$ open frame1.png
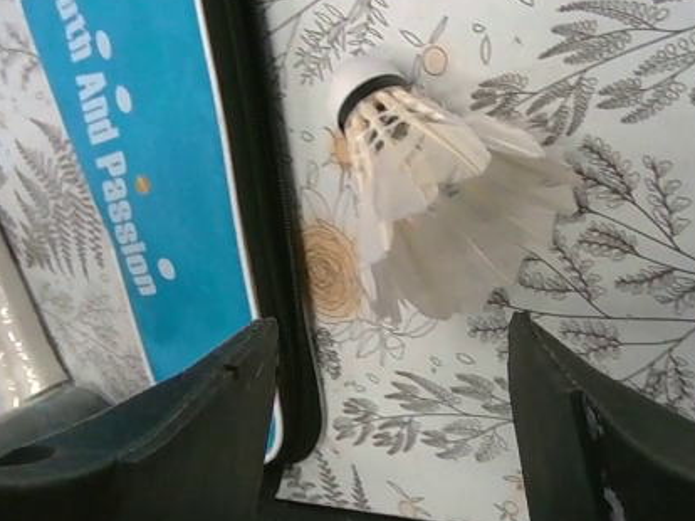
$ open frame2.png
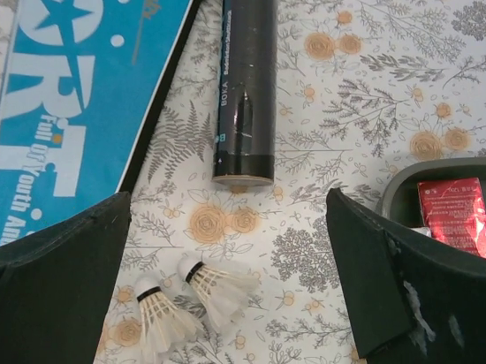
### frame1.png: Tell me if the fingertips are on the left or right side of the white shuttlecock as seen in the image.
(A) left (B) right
A

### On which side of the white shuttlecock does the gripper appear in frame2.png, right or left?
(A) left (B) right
B

